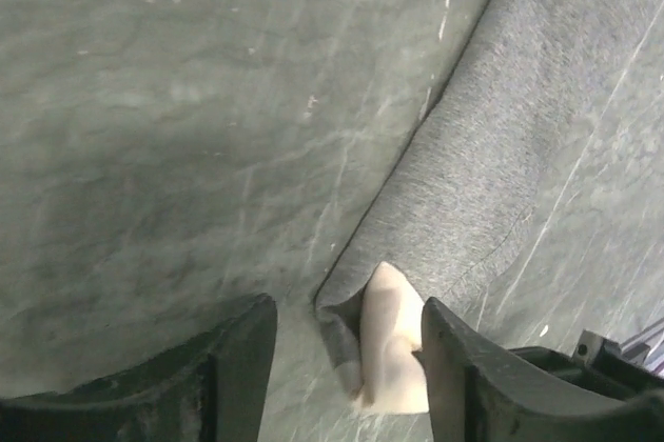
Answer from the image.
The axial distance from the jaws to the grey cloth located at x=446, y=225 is 4.2 cm.
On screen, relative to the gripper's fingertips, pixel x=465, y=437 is lower.
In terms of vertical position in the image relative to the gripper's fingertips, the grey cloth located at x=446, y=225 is further up.
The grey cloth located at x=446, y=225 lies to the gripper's right.
